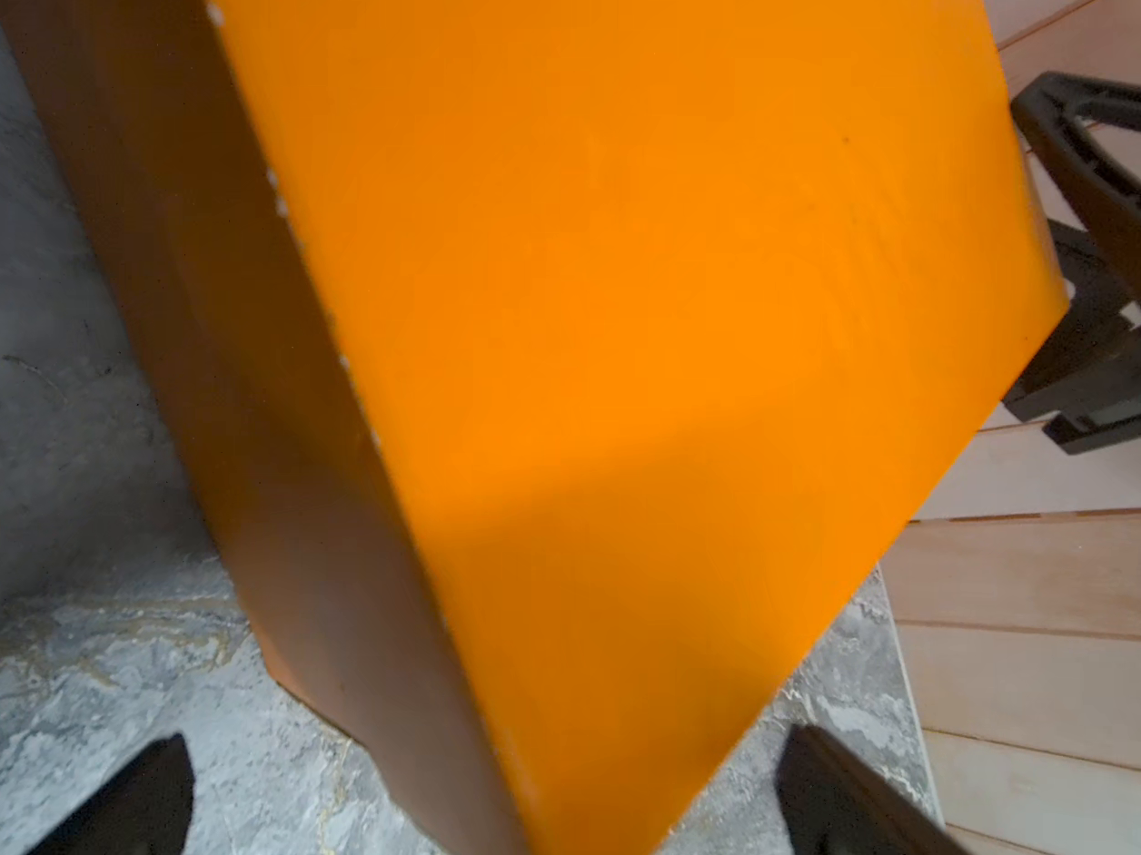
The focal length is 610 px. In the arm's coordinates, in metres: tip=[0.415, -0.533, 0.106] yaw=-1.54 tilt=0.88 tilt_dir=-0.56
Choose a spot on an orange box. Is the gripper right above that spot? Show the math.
Orange box: at (602, 314)
Going straight down, the gripper lands at: (488, 756)
Error right in the picture ≈ -0.007 m (as if seen from straight overhead; perspective puts the point's pixel right of the landing spot)
Error up in the picture ≈ 0.054 m
Picture right, in the arm's axes = (cos(yaw), sin(yaw)) = (cos(-1.54), sin(-1.54)) = (0.031, -1.000)
Picture up, in the arm's axes = (-sin(yaw), cos(yaw)) = (1.000, 0.031)
Move = error right × picture right + error up × picture up = -0.007 × (0.031, -1.000) + 0.054 × (1.000, 0.031) = (0.054, 0.009) m
New position = tip + move = (0.415, -0.533) + (0.054, 0.009) = (0.469, -0.524) m
Length of the move = √(0.054² + 0.009²) = 0.055 m
Lined up (within 0.02 m)? 0.055 ≥ 0.02, so no
